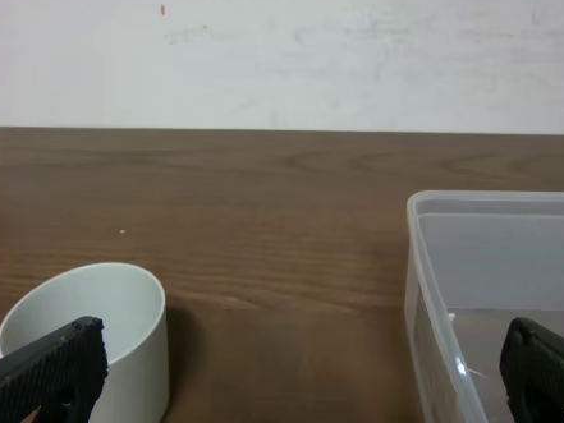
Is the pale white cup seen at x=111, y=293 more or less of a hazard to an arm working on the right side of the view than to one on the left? less
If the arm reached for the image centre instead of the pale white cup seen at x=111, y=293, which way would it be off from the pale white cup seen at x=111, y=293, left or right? right
